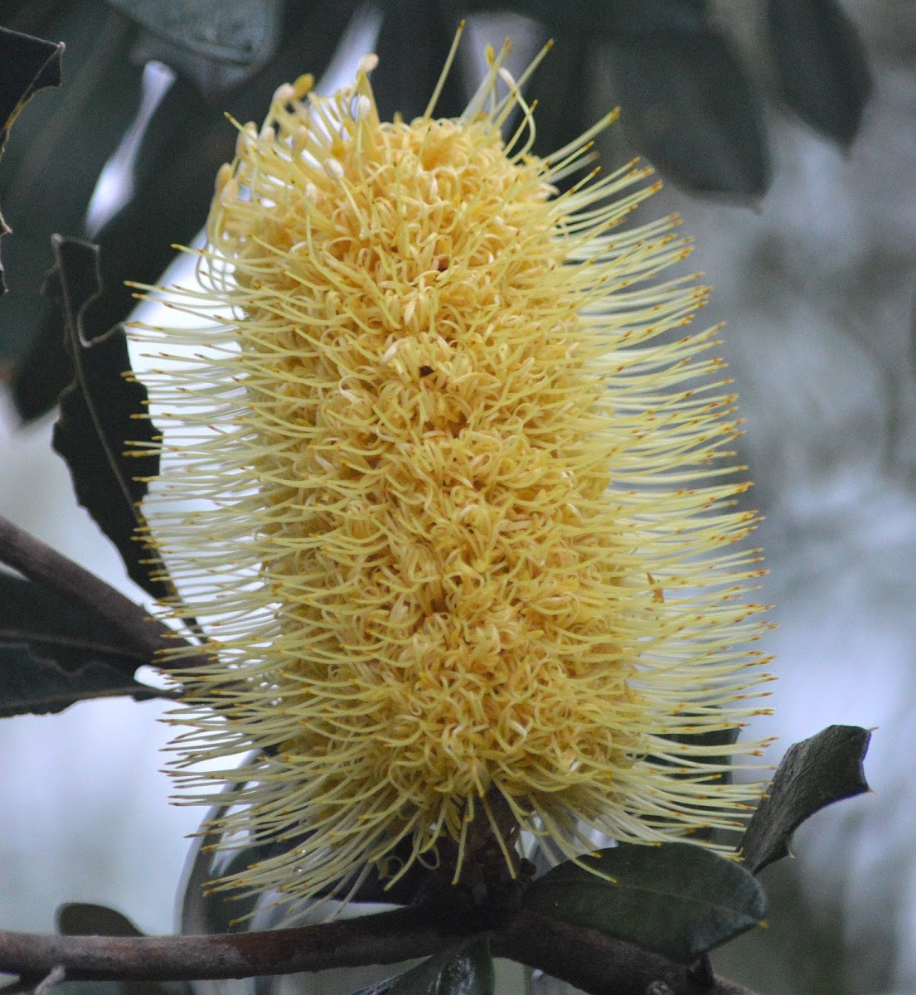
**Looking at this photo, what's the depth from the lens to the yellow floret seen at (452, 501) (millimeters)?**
210 millimeters

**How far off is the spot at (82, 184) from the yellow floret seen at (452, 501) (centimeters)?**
14 centimeters

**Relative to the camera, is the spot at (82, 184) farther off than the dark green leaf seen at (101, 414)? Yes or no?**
Yes

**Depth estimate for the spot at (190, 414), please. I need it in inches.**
9 inches

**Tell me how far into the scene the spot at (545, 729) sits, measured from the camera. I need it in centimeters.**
21 centimeters

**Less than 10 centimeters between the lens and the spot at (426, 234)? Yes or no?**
No

